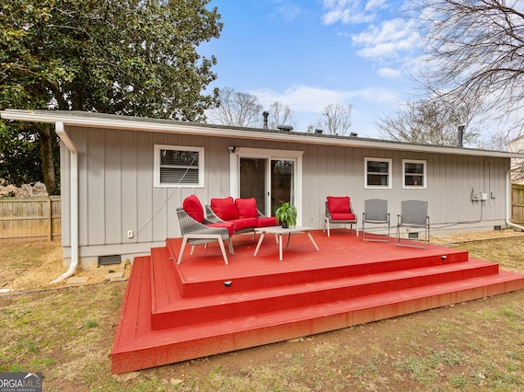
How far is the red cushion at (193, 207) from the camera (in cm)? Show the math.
Opposite edges: (185, 198), (203, 222)
Actual size ≈ 41.4 cm
Apparent size = √((203 - 185)² + (222 - 198)²) = 30 px
Focal length ≈ 280 px
Distance = focal length × actual size / apparent size = 280 × 41.4 / 30 = 386.4 cm
